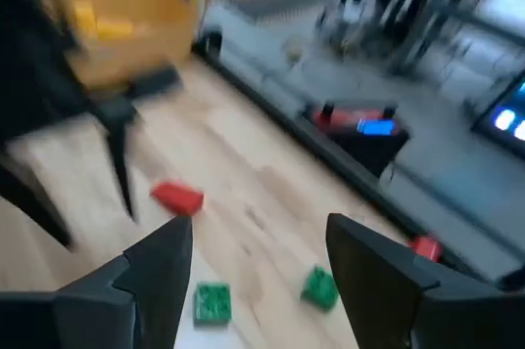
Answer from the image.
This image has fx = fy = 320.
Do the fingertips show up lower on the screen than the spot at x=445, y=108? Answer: Yes.
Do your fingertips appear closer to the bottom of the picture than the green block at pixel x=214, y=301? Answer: No.
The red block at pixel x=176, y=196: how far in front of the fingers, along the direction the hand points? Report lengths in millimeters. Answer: To be level with the red block at pixel x=176, y=196, the gripper must still advance 240 millimeters.
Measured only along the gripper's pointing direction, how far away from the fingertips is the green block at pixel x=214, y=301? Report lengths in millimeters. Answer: Along the tool axis, the green block at pixel x=214, y=301 sits beyond the tool tip by 137 millimeters.
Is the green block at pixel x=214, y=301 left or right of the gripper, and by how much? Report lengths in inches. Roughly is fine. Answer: Measured sideways from the fingers, the position of the green block at pixel x=214, y=301 is 1 inch left.
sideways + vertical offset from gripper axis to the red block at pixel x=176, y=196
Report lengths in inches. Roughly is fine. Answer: The sideways and vertical offset from the gripper's axis to the red block at pixel x=176, y=196 is 3 inches left and 4 inches down.
